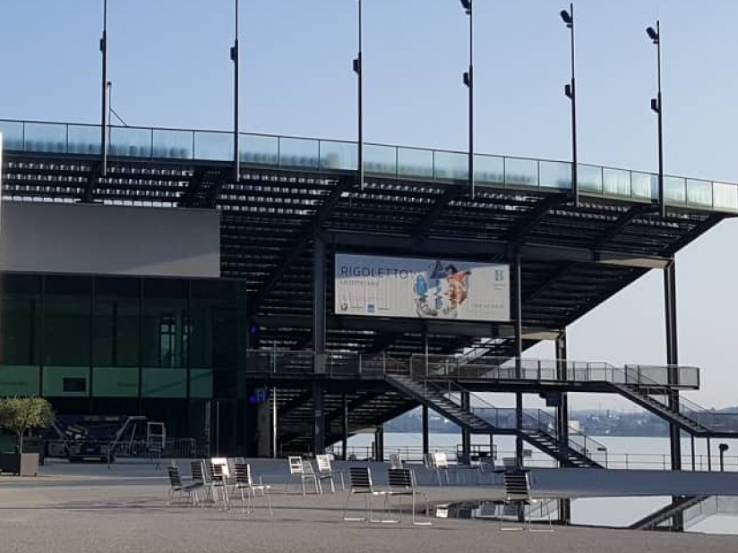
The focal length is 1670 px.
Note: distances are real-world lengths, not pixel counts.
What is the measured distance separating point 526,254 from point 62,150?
20615 mm

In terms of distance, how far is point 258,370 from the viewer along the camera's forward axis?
60.2 metres

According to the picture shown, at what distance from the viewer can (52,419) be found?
5113 cm

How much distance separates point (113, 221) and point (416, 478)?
1870 cm

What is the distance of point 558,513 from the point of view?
94.5 ft

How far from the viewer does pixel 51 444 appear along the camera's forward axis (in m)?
53.1

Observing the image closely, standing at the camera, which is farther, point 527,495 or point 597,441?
point 597,441

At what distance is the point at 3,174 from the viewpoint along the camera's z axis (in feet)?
178

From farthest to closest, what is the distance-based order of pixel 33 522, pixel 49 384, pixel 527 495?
pixel 49 384
pixel 527 495
pixel 33 522

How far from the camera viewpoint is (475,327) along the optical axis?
2591 inches

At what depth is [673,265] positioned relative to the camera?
68.5 meters

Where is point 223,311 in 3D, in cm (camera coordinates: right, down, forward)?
(-508, 124, 5823)

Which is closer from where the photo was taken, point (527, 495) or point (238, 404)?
point (527, 495)

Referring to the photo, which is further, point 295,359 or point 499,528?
point 295,359

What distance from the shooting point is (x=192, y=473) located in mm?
32064

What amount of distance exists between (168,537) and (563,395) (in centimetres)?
4516

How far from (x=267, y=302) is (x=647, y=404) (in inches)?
627

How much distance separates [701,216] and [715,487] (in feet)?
85.2

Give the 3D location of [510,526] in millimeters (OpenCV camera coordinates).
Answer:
(2009, 3571, 24444)

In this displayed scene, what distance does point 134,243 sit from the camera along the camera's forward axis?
187ft

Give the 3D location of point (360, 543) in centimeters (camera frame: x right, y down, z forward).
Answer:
(-11, 320, 2029)

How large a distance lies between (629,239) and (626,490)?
95.8 ft

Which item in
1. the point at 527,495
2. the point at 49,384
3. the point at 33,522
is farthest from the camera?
the point at 49,384
